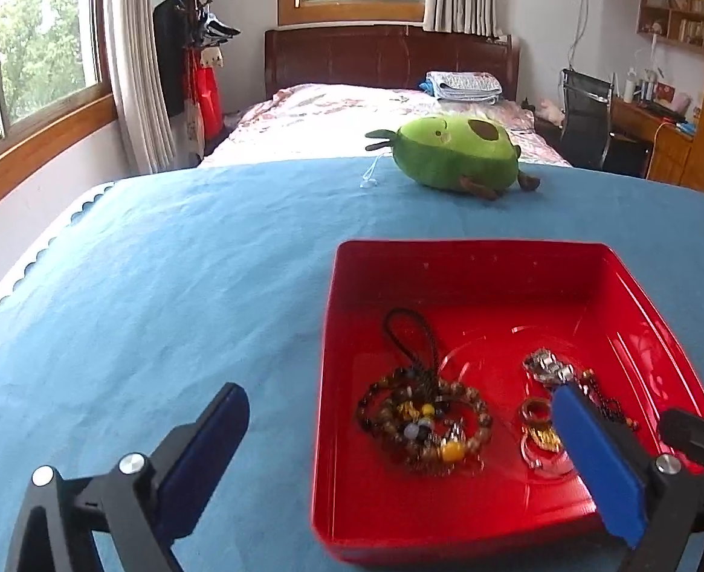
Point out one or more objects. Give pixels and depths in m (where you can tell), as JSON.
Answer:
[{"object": "green avocado plush", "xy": [453, 158], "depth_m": 0.460}, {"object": "red tray", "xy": [333, 371]}, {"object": "metal watch", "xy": [546, 363], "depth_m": 0.253}, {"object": "blue cloth", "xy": [158, 281], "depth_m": 0.383}, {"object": "wooden ring", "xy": [535, 412]}, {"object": "black cord", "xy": [427, 381]}]

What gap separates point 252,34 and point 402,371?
109.17 inches

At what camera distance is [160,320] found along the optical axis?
335 millimetres

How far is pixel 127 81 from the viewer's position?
133.0cm

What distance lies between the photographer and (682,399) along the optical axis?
0.575 feet

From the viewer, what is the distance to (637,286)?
0.239 meters

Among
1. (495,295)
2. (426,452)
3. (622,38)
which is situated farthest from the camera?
(622,38)

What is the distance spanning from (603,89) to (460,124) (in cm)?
179.5

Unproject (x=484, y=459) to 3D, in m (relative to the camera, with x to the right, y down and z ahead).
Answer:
(0.086, 0.116, 0.217)

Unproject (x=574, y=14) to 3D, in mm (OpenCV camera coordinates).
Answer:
(1610, -2107, 1885)

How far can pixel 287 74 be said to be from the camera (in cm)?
230.9

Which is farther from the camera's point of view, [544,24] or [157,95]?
[544,24]

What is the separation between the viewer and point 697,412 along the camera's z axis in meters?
0.158

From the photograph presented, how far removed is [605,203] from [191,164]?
2.191 m

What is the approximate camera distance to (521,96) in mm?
2343

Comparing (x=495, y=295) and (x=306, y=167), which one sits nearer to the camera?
(x=495, y=295)

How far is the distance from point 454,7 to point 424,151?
233.1cm

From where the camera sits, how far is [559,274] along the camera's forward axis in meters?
0.308
